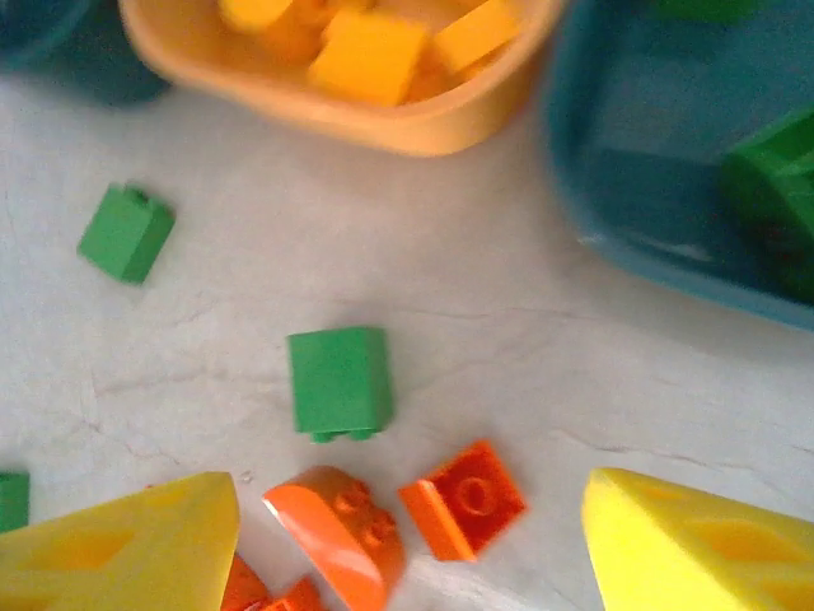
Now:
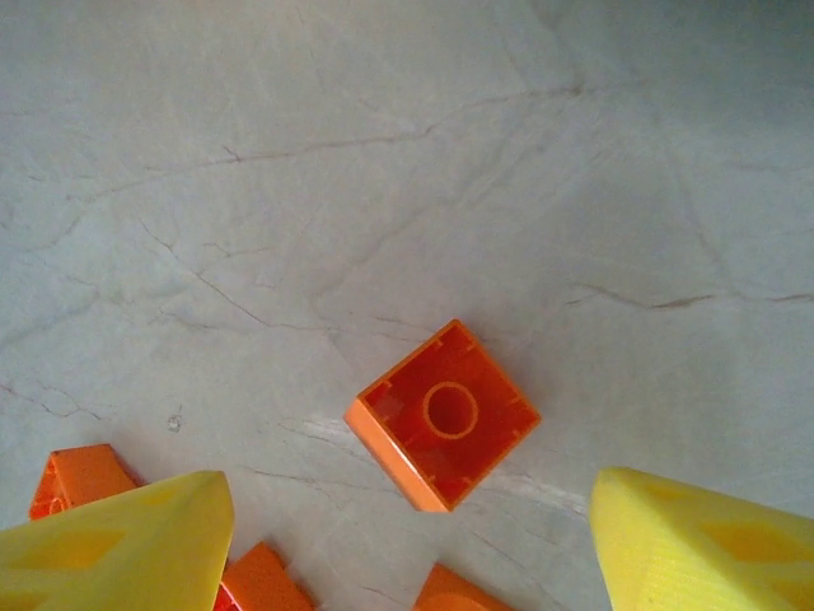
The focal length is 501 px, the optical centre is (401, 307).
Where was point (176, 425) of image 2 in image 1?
[248, 479]
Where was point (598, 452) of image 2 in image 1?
[557, 535]
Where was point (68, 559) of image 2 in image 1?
on the gripper
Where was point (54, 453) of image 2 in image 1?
[147, 487]
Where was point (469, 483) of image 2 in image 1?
[485, 543]
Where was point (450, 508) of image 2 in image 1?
[474, 557]
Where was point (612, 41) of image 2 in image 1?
[594, 294]
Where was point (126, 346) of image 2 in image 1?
[219, 412]
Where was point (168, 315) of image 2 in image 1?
[263, 395]
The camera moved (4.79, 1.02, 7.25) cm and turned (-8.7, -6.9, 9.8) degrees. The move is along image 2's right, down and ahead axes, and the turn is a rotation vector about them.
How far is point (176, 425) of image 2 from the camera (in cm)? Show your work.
Match in image 1: (248, 479)
Lens distortion: small
Without the rotation = (248, 479) rotated by (8.7, 6.9, -9.8) degrees = (339, 411)
Shift in x = 339 - 176 = 163 px
Pixels from centre = 339 - 401 = -62 px
Depth = (focal length · move right - pixels from centre · move ahead) / shift = (501 · 4.79 - (-62) · 7.25) / 163 = (2399.79 - (-449.5)) / 163 = 2849.29 / 163 = 17.5 cm
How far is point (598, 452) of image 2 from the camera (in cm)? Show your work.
Match in image 1: (557, 535)
Lens distortion: small
Without the rotation = (557, 535) rotated by (8.7, 6.9, -9.8) degrees = (646, 423)
Shift in x = 646 - 598 = 48 px
Pixels from centre = 646 - 401 = 245 px
Depth = (focal length · move right - pixels from centre · move ahead) / shift = (501 · 4.79 - 245 · 7.25) / 48 = (2399.79 - 1776.25) / 48 = 623.54 / 48 = 13.0 cm
